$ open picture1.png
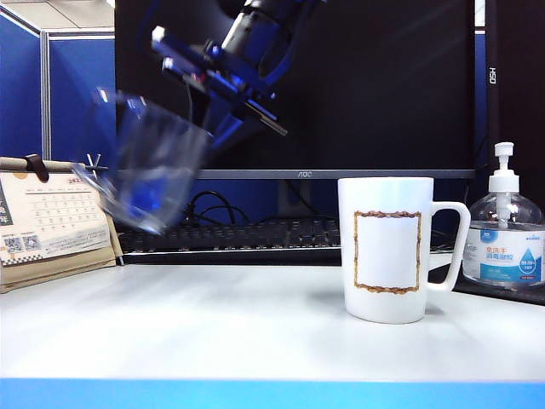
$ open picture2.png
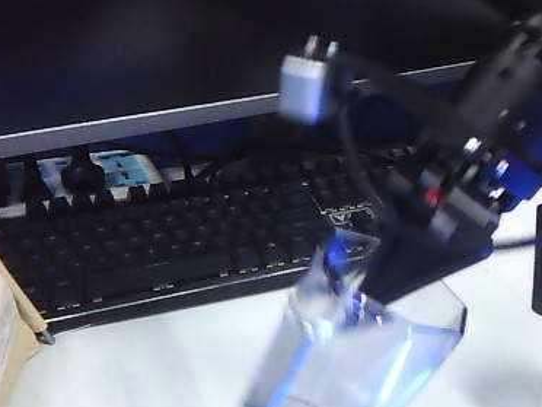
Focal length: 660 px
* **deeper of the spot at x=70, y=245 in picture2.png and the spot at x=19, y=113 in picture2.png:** spot at x=70, y=245 in picture2.png
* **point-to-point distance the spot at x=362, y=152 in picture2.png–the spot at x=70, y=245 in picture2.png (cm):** 30.2
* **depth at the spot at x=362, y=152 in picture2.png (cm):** 68.5
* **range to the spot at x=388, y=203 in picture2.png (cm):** 30.3
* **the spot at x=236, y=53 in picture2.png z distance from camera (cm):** 53.0
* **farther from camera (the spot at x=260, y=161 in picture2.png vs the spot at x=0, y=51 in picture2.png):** spot at x=260, y=161 in picture2.png
